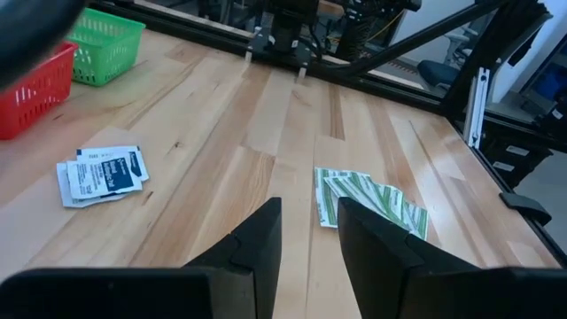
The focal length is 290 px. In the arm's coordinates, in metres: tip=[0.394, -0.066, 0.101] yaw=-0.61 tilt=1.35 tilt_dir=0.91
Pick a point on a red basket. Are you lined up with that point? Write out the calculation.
Red basket: at (40, 92)
Where the gripper would land if lowered straight down: below the image
Offset right in the image ≈ -0.225 m
Offset up in the image ≈ 0.166 m
Image right, in the arm's axes = (cos(yaw), sin(yaw)) = (cos(-0.61), sin(-0.61)) = (0.820, -0.573)
Image up, in the arm's axes = (-sin(yaw), cos(yaw)) = (0.573, 0.820)
Move = offset right × image right + offset up × image up = -0.225 × (0.820, -0.573) + 0.166 × (0.573, 0.820) = (-0.089, 0.265) m
Goal = tip + move = (0.394, -0.066) + (-0.089, 0.265) = (0.305, 0.199) m
Length of the move = √((-0.089)² + 0.265²) = 0.280 m
Lined up (within 0.02 m)? 0.280 ≥ 0.02, so no
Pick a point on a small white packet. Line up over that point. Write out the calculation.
Small white packet: at (101, 177)
Where the gripper would land if lowered straight down: below the image
Offset right in the image ≈ -0.145 m
Offset up in the image ≈ 0.106 m
Image right, in the arm's axes = (cos(yaw), sin(yaw)) = (cos(-0.61), sin(-0.61)) = (0.820, -0.573)
Image up, in the arm's axes = (-sin(yaw), cos(yaw)) = (0.573, 0.820)
Move = offset right × image right + offset up × image up = -0.145 × (0.820, -0.573) + 0.106 × (0.573, 0.820) = (-0.058, 0.170) m
Goal = tip + move = (0.394, -0.066) + (-0.058, 0.170) = (0.336, 0.104) m
Length of the move = √((-0.058)² + 0.170²) = 0.180 m
Lined up before moving (within 0.02 m)? 0.180 ≥ 0.02, so no
